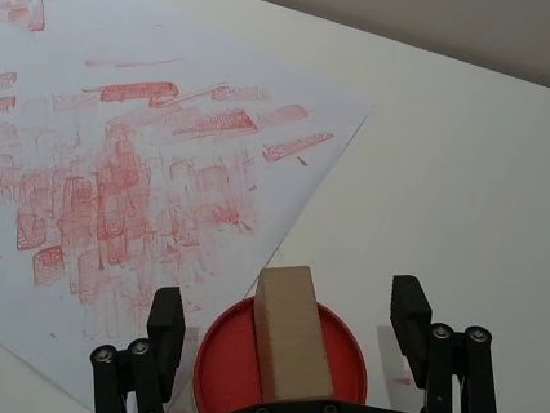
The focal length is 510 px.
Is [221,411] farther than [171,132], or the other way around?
[171,132]

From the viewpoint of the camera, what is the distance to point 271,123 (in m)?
0.280

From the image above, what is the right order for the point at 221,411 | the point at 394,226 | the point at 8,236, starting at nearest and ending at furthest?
the point at 221,411 < the point at 8,236 < the point at 394,226

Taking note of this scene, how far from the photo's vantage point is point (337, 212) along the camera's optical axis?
0.829 ft

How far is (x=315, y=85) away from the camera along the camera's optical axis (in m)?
0.301

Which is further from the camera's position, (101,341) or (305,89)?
(305,89)

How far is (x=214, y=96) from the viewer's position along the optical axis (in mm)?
288

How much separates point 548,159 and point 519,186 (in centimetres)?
3.1

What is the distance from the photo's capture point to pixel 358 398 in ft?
0.623

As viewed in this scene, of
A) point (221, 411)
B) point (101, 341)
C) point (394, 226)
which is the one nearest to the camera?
point (221, 411)

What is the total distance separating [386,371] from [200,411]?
0.077 metres

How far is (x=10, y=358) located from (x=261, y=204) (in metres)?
0.123

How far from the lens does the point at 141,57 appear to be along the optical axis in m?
0.300

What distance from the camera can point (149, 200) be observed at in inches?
9.63

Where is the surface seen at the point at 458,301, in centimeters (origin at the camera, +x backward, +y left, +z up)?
(-23.3, -8.3, -4.3)

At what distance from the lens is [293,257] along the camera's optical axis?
23.6cm

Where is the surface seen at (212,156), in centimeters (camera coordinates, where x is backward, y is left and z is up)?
(-26.3, 3.3, 2.6)

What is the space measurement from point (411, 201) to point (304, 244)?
63 mm

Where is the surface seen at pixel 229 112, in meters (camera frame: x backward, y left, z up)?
(-0.282, 0.026, 0.053)

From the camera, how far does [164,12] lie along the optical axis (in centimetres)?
32.8

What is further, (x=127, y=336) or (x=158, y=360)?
(x=127, y=336)

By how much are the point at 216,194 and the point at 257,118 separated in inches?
2.23

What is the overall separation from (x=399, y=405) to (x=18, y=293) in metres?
0.161
